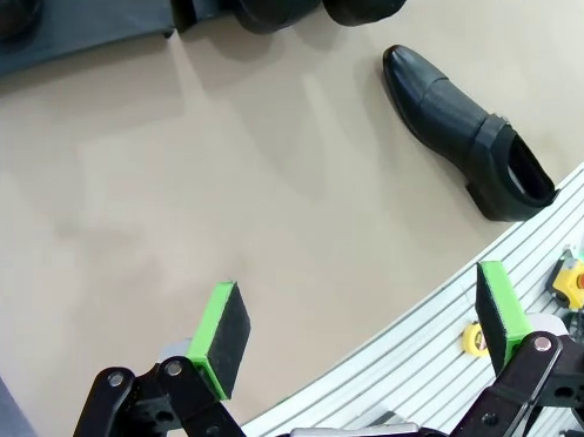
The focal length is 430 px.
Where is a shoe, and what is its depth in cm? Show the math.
Position in the image: (510, 187)
Endpoints: (390, 48), (535, 214)
Apparent size = √((535 − 390)² + (214 − 48)²) = 220 px
Actual size ≈ 26.1 cm
Depth = focal length × actual size / apparent size = 430 × 26.1 / 220 = 51.0 cm
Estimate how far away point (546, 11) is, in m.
0.735
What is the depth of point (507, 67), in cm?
63.5
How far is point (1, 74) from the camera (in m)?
0.259
